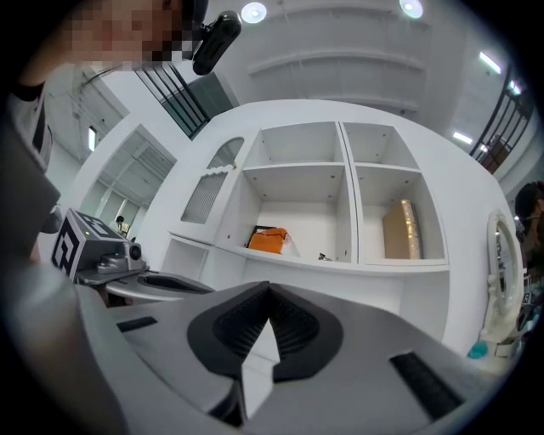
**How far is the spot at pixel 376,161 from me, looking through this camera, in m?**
0.549 metres.

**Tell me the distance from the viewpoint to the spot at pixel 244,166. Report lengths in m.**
The depth is 0.492 metres.

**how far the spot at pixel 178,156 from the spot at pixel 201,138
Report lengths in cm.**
I'd say 41.0 centimetres.

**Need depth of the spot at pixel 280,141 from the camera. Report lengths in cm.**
About 62.3 centimetres.

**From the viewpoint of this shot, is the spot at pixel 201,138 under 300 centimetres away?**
Yes

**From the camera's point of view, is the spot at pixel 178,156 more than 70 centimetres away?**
Yes

